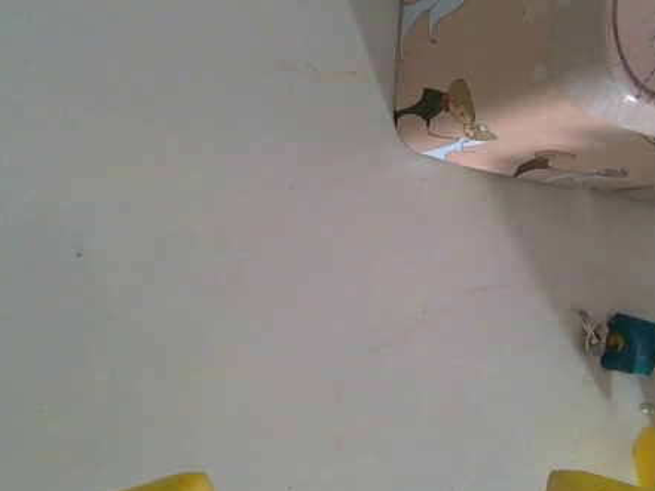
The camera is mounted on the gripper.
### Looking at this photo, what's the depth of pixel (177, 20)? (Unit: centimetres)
approx. 16.8cm

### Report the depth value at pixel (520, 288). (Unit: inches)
approx. 8.7in

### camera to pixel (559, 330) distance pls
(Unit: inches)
approx. 9.1in

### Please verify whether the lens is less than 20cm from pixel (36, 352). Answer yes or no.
yes

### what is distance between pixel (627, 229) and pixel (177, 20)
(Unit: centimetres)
approx. 20.1cm

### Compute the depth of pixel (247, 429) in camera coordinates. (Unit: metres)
approx. 0.173m

